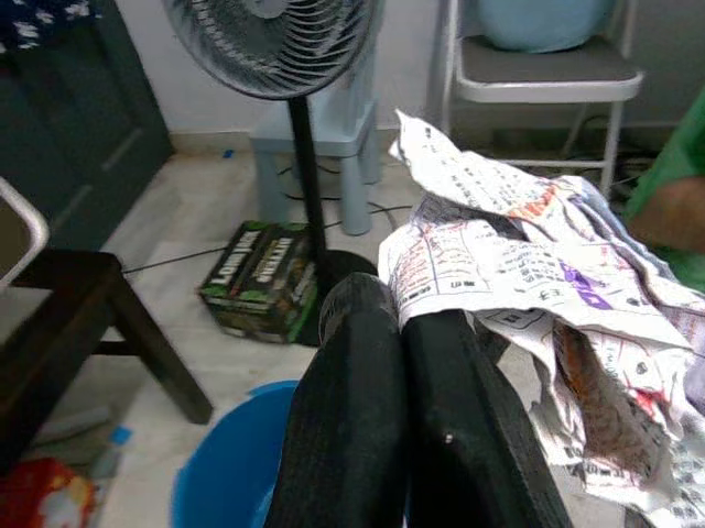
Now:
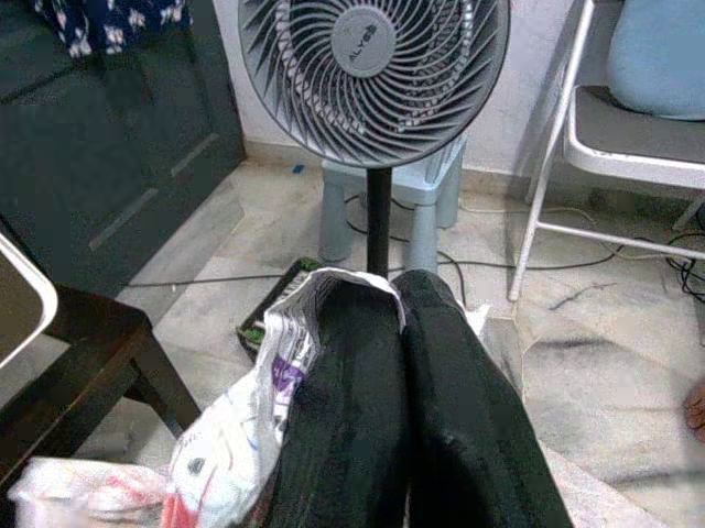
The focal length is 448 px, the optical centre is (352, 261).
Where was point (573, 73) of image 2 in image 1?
[454, 26]
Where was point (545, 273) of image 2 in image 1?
hidden
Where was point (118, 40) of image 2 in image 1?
[32, 35]
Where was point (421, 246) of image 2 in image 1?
[351, 195]
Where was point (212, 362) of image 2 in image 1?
[178, 331]
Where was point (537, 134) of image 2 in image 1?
[438, 88]
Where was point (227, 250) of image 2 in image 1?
[173, 234]
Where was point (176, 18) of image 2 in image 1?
[84, 14]
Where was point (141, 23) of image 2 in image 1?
[49, 21]
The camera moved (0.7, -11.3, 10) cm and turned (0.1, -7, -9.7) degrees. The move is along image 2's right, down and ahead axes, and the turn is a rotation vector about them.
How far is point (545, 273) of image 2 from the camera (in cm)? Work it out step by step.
Match in image 1: hidden, so can't triangulate
Depth by eye ≈ 108.1 cm
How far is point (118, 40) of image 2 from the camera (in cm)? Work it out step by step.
Match in image 1: (32, 35)
Lens distortion: small
With the camera's turn undone = (32, 35) rotated by (-0.1, 7, 9.7) degrees = (147, 9)
Shift in y = 9 − 40 = -31 px
Pixels from centre = 9 − 261 = -252 px
Depth = (focal length × move down − pixels from centre × move ahead) ÷ shift = (448 × (-11.3) − (-252) × 10) ÷ (-31) = (-5062.4 − (-2520)) ÷ (-31) = -2542.4 ÷ (-31) = 82.0 cm
